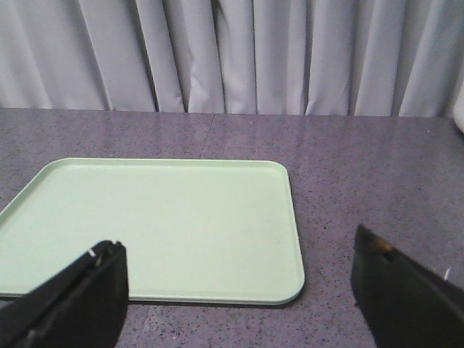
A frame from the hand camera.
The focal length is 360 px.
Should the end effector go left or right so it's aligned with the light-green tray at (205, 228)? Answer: Left for the light-green tray at (205, 228).
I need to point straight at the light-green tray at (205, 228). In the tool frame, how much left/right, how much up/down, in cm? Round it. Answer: Move the gripper 4 centimetres left and 16 centimetres down.
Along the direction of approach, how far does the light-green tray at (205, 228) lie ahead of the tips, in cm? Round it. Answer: Something like 29 centimetres.
